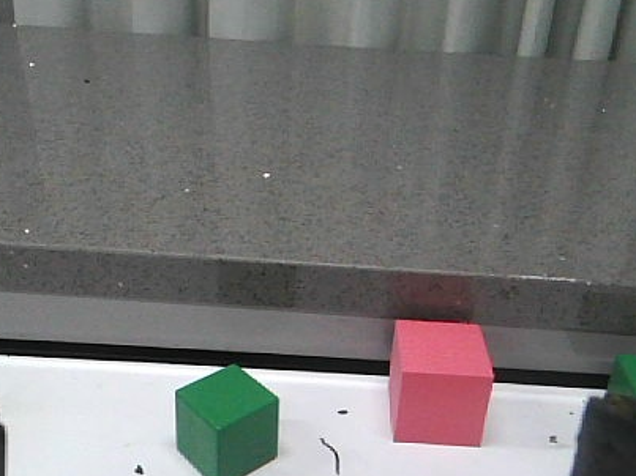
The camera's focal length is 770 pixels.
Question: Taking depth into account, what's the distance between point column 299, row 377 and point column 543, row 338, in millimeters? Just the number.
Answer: 184

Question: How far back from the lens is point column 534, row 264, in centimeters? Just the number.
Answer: 56.4

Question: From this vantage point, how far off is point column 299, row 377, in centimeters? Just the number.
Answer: 58.4

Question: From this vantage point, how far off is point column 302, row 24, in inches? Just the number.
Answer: 44.9

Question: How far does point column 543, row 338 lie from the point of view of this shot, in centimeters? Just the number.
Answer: 57.5

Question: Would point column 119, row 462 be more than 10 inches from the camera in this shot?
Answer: yes

